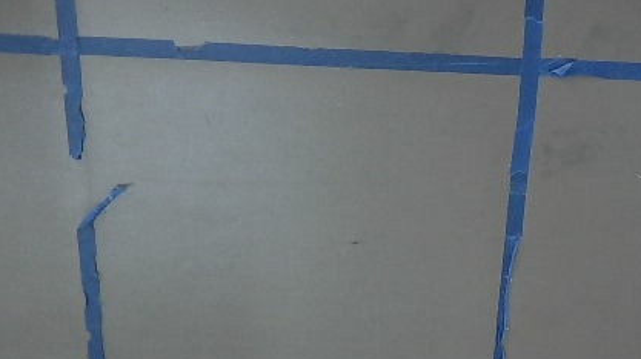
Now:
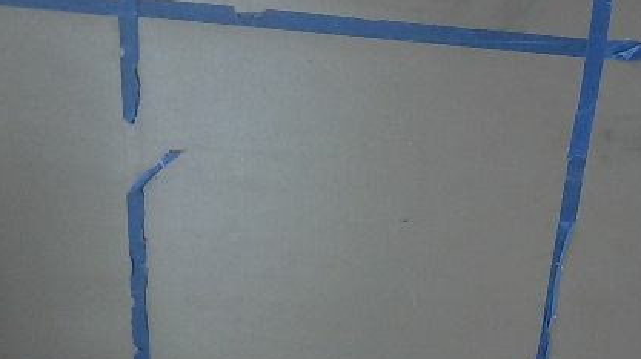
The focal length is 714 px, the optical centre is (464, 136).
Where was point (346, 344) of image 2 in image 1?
out of view
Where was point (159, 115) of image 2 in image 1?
[105, 150]
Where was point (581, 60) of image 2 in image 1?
[517, 79]
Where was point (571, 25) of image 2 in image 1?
[505, 45]
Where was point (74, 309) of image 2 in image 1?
[30, 345]
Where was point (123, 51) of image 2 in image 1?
[66, 89]
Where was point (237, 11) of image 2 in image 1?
[177, 45]
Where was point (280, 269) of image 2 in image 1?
[234, 296]
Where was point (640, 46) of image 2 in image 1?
[572, 63]
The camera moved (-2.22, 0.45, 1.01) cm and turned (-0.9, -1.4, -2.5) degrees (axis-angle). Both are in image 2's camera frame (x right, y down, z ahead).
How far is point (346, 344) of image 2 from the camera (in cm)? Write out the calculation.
Same point in image 1: out of view, so can't triangulate
Estimated depth ~ 43.5 cm
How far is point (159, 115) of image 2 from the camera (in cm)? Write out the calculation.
Same point in image 1: (105, 150)
Lens distortion: small
Without the rotation = (105, 150) rotated by (0.9, 1.4, 2.5) degrees = (127, 124)
Parallax in x = 127 - 159 = -32 px
Pixels from centre = 127 - 464 = -337 px
Depth = (focal length * move right - pixels from centre * move ahead) / parallax = (714 * (-2.22) - (-337) * 1.01) / (-32) = (-1585.08 - (-340.37)) / (-32) = -1244.71 / (-32) = 38.9 cm
